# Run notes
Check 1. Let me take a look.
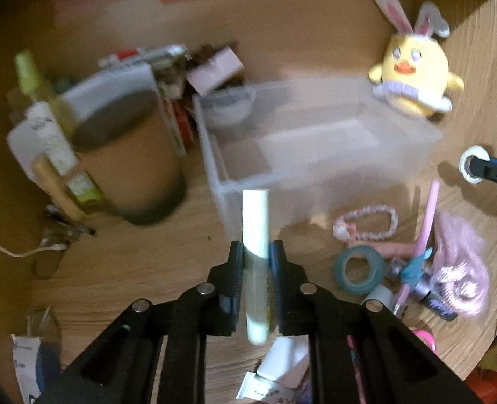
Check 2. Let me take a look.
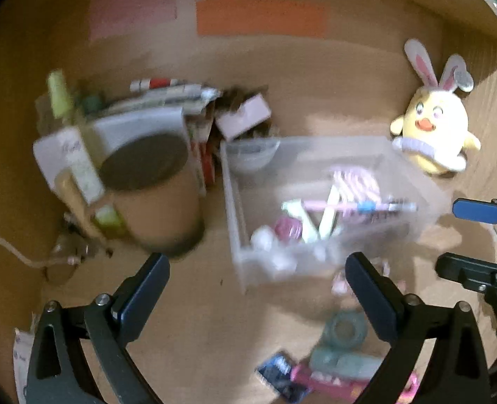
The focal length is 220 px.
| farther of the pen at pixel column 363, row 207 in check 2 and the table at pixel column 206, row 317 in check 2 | the pen |
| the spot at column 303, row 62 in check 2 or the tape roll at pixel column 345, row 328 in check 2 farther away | the spot at column 303, row 62 in check 2 |
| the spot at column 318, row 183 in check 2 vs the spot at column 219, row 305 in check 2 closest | the spot at column 219, row 305 in check 2 |
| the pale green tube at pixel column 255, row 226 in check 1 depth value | 11.2 cm |
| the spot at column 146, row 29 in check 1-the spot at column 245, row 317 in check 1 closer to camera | the spot at column 245, row 317 in check 1 |
